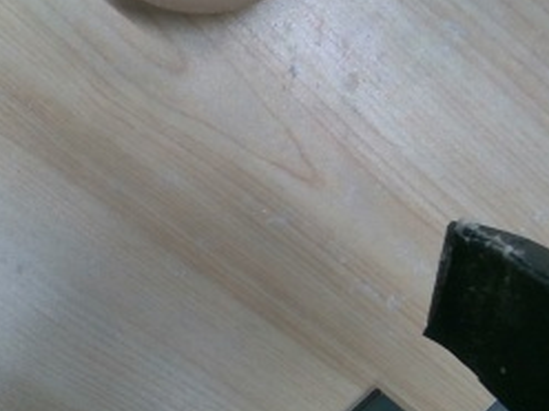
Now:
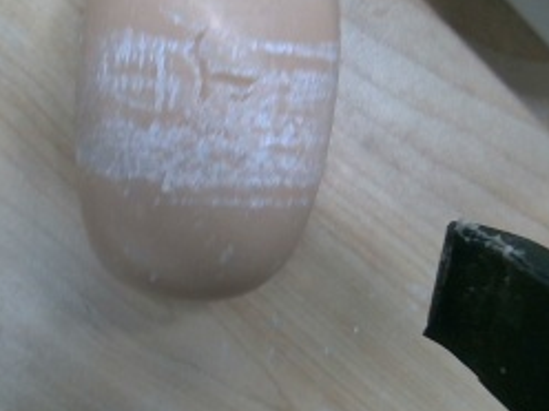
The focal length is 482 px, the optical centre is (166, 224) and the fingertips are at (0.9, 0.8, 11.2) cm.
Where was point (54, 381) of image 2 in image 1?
[59, 146]
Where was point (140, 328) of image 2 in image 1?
[149, 78]
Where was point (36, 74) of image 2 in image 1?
out of view
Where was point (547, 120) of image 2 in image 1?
out of view
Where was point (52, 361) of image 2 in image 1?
[55, 121]
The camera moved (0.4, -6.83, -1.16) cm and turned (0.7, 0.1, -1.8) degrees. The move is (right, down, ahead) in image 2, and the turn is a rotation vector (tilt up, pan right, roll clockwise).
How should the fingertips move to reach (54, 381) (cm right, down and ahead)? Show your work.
Same point in image 1: (59, 146)
Lens distortion: small
Without the rotation = (59, 146) rotated by (-0.7, -0.1, 1.8) degrees = (61, 149)
Disparity in y = 149 - 381 = -232 px
Pixels from centre = 149 - 224 = -75 px
Depth = (focal length × move down - pixels from centre × move ahead) / disparity = (482 × (-6.83) - (-75) × (-1.16)) / (-232) = (-3292.06 - 87) / (-232) = -3379.06 / (-232) = 14.6 cm
Right of the camera = (x - centre x) × depth / focal length = (54 - 166) × 14.6 / 482 = -3.4 cm
Down from the camera = (y - centre y) × depth / focal length = (381 - 224) × 14.6 / 482 = 4.8 cm
Offset = (right, down, depth) - fingertips = (-3.4, 4.8, 14.6) - (0.9, 0.8, 11.2) = (-4.3, 4.0, 3.4) cm
If I closed now, would that point be between the fingertips? no
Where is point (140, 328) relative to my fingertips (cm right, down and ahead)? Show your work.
Same point in image 1: (149, 78)
Lens distortion: small
Without the rotation = (149, 78) rotated by (-0.7, -0.1, 1.8) degrees = (153, 84)
Disparity in y = 84 - 328 = -244 px
Pixels from centre = 84 - 224 = -140 px
Depth = (focal length × move down - pixels from centre × move ahead) / disparity = (482 × (-6.83) - (-140) × (-1.16)) / (-244) = (-3292.06 - 162.4) / (-244) = -3454.46 / (-244) = 14.2 cm
Right of the camera = (x - centre x) × depth / focal length = (140 - 166) × 14.2 / 482 = -0.8 cm
Down from the camera = (y - centre y) × depth / focal length = (328 - 224) × 14.2 / 482 = 3.1 cm
Offset = (right, down, depth) - fingertips = (-0.8, 3.1, 14.2) - (0.9, 0.8, 11.2) = (-1.7, 2.3, 3.0) cm
If I closed now, would that point be between the fingertips? no
